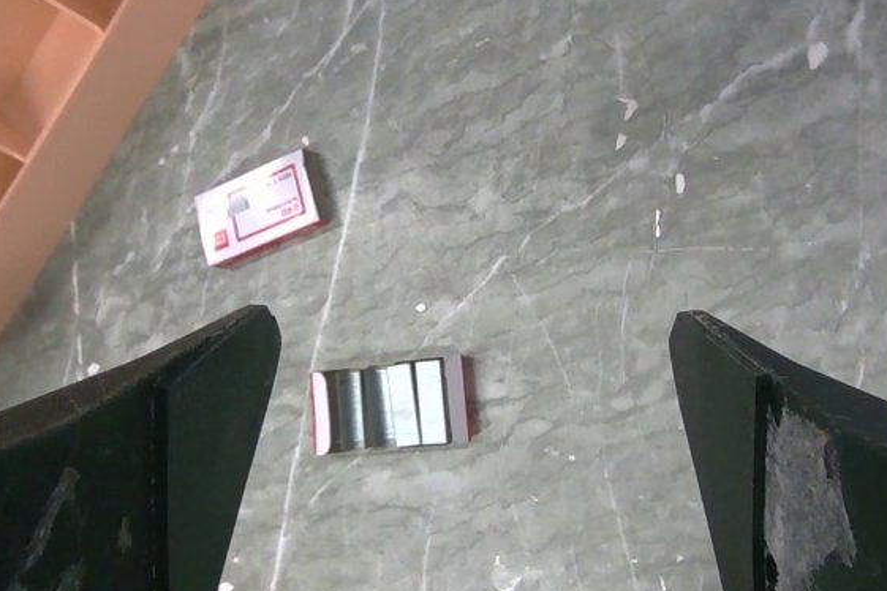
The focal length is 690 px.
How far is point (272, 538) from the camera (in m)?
0.330
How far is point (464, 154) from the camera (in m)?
0.323
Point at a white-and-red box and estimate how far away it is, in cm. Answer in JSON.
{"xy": [261, 209], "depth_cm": 34.3}
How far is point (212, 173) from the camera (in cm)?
36.8
